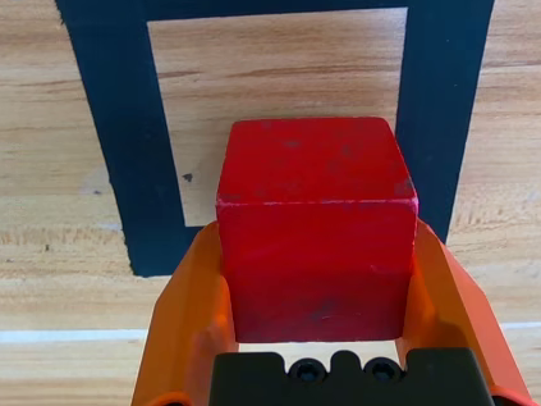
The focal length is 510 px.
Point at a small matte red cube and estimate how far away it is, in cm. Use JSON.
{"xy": [316, 200], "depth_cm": 9.8}
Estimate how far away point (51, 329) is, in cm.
18.6
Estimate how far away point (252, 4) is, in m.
0.118
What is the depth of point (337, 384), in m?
0.074
